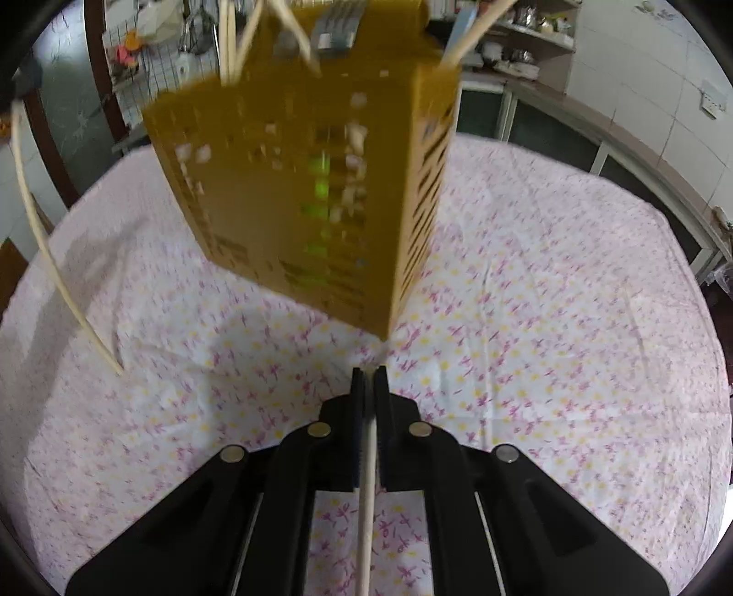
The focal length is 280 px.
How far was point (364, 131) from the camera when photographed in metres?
0.07

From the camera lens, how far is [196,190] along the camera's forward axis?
0.13m

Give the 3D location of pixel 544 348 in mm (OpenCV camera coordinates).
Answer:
(110, 29, 149)

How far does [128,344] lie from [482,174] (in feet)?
1.18

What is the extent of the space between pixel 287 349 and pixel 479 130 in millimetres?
1341

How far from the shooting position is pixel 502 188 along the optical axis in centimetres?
24.7

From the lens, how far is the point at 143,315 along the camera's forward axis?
0.16m

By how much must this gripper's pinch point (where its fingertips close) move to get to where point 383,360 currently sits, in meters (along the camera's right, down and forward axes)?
(0.007, -0.005, 0.021)

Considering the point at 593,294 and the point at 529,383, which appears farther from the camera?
the point at 593,294

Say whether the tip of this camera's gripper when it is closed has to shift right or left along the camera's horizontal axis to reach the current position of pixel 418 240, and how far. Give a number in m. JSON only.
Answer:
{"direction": "right", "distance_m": 0.023}

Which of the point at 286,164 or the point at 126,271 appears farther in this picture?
the point at 126,271

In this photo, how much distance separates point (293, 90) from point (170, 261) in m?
0.20

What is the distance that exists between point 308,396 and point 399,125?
0.417 ft

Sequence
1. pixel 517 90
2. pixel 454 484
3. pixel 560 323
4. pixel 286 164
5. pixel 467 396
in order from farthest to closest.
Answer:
1. pixel 517 90
2. pixel 560 323
3. pixel 467 396
4. pixel 286 164
5. pixel 454 484

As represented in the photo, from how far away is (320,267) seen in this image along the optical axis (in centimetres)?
13.2

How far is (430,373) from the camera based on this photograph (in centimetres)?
14.4

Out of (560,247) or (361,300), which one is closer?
(361,300)

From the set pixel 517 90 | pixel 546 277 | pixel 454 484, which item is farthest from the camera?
pixel 517 90

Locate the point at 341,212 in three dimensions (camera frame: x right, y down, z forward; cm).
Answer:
(-0.9, -3.3, 9.9)

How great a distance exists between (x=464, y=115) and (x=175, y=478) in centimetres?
135.1

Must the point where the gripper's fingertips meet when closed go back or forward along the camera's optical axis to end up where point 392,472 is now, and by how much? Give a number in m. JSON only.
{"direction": "back", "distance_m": 0.066}

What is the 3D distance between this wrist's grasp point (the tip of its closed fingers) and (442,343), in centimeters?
5.0

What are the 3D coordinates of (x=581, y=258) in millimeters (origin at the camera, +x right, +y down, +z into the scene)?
(187, -38, 193)

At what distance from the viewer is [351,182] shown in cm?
8.7

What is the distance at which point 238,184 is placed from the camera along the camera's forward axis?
109 mm

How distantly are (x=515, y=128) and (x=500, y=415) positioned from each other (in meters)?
1.35

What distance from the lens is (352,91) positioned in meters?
0.06
